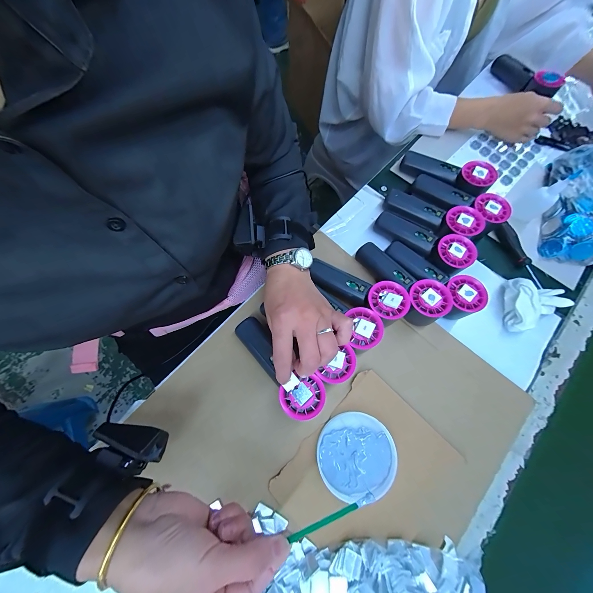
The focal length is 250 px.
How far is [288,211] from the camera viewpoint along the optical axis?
13.09 inches

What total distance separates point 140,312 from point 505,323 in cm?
50.4

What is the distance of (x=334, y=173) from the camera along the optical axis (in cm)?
85.3

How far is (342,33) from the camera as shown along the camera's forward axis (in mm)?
508

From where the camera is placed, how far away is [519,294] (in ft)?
1.229

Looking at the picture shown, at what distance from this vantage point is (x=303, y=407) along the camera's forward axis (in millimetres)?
304

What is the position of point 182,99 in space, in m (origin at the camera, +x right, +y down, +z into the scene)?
(-0.077, -0.132, 0.168)

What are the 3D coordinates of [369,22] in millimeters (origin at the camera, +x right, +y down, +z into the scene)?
(129, -484, 440)

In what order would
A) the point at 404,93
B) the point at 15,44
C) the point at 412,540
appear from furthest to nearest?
the point at 404,93 > the point at 412,540 > the point at 15,44

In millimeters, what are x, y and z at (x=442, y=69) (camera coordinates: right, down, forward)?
(300, -466, 513)

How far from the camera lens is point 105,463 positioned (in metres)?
0.233

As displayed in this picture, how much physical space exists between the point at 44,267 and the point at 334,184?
0.862m

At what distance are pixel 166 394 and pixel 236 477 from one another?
0.145m

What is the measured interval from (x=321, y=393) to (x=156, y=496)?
0.187 m

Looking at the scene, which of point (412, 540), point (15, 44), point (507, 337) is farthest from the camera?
point (507, 337)

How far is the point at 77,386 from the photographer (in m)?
0.995

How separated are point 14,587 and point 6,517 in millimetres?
216

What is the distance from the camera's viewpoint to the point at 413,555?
0.968 feet

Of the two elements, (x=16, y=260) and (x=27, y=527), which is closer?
(x=16, y=260)

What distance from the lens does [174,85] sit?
16.0 cm

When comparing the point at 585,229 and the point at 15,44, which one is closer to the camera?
the point at 15,44

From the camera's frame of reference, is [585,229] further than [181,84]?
Yes

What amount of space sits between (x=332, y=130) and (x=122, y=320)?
2.320 ft
